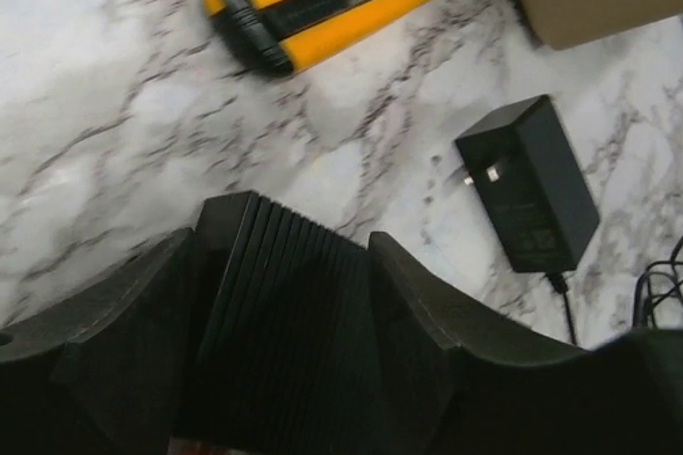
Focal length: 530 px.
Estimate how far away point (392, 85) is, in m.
0.229
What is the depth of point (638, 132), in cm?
37.3
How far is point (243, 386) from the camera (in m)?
0.136
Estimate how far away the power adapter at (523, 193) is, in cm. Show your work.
True span ≈ 4.7 cm
Edge pixels: (487, 209), (580, 170)
Span in pixels = √((580 - 487)² + (209 - 170)²) = 101 px
Depth = focal length · true span / span in pixels = 530 · 4.7 / 101 = 24.7 cm
